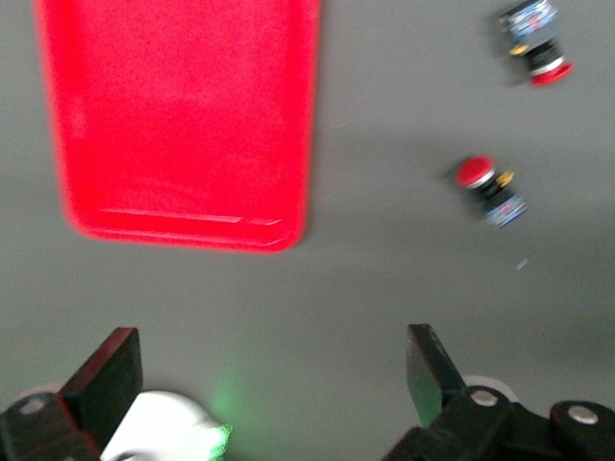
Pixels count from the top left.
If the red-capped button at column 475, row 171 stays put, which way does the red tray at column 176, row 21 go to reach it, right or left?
right

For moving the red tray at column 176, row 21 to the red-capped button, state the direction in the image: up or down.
down

